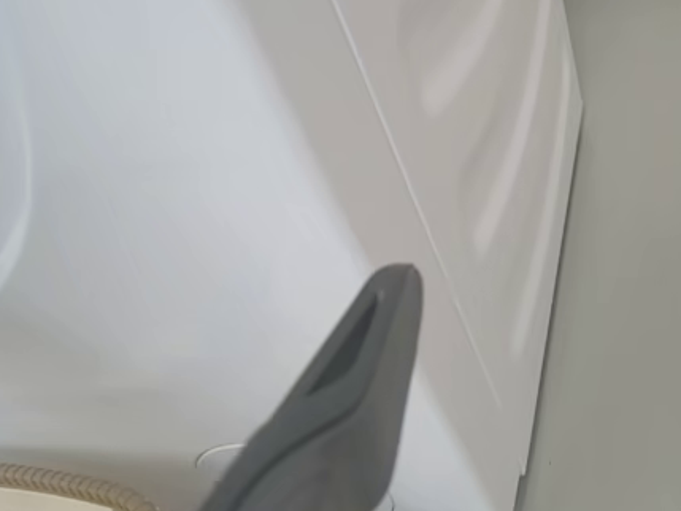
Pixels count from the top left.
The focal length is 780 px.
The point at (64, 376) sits 0.432 m from the camera.
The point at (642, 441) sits 0.492 m from the camera.
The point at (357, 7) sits 0.303 m from the camera.
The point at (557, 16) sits 0.670 m from the camera.
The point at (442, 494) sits 0.431 m from the camera.
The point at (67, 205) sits 0.327 m from the camera.
